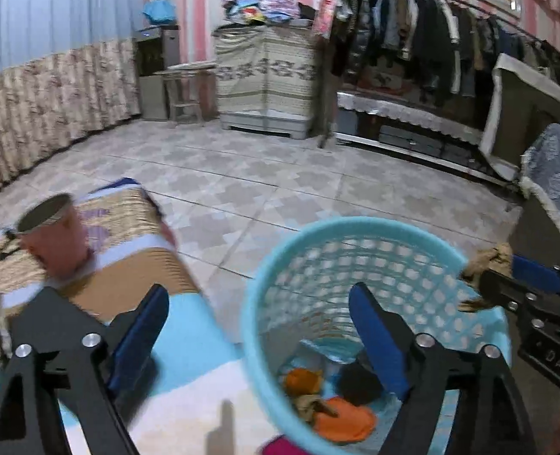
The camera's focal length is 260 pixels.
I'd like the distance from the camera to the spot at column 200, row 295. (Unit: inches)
approx. 9.0 inches
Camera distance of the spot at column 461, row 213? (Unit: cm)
approx. 127.2 centimeters
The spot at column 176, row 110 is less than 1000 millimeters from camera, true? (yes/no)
no
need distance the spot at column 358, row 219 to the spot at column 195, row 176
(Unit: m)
approx. 1.281 meters
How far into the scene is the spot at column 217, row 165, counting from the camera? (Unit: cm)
approx. 152.3 centimeters
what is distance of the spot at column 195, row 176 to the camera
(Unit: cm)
approx. 140.1 centimeters
